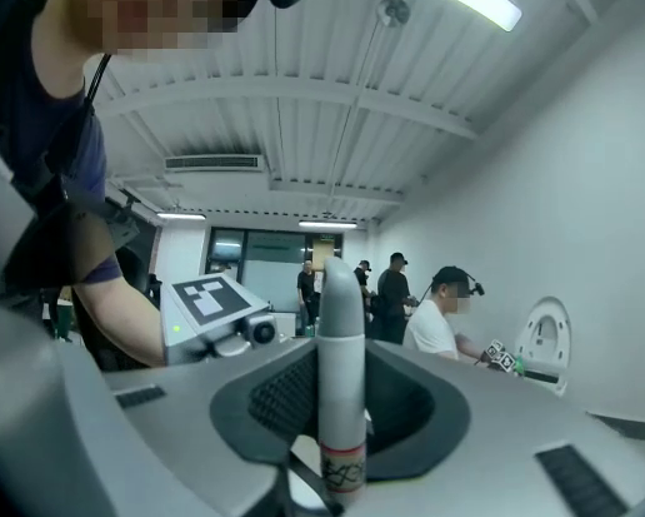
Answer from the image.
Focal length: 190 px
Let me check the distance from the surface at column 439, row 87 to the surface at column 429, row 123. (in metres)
0.380 metres
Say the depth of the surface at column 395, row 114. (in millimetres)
1418 millimetres
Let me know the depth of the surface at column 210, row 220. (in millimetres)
4420 millimetres
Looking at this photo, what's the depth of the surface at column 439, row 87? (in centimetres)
115.9 centimetres
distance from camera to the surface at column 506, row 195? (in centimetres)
121.2 centimetres
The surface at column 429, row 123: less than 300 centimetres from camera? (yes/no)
yes
